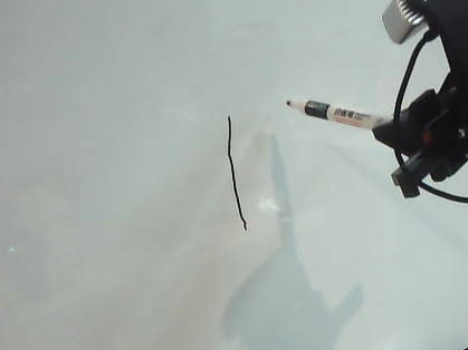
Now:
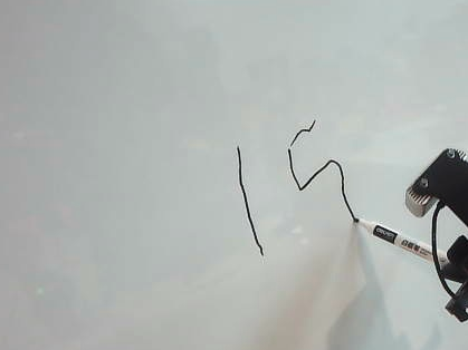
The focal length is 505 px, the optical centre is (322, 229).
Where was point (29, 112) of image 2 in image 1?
[14, 61]
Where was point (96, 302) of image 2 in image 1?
[71, 265]
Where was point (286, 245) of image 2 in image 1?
[270, 222]
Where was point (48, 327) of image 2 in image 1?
[19, 286]
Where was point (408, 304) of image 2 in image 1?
[387, 291]
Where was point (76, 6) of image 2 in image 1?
out of view
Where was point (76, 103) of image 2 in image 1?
[64, 56]
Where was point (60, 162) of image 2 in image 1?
[43, 116]
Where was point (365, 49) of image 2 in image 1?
[367, 29]
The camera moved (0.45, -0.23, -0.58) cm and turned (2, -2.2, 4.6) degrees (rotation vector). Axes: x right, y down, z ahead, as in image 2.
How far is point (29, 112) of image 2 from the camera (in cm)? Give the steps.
In image 1: (14, 61)
Lens distortion: small
With the camera's turn undone = (14, 61) rotated by (-2, 2.2, -4.6) degrees = (32, 107)
Shift in y = 107 − 112 = -5 px, too small to triangulate
Depth by eye ≈ 42.6 cm
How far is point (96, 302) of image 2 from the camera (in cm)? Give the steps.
In image 1: (71, 265)
Lens distortion: small
With the camera's turn undone = (71, 265) rotated by (-2, 2.2, -4.6) degrees = (98, 301)
Shift in x = 98 − 96 = 2 px, too small to triangulate
Depth by eye ≈ 47.4 cm
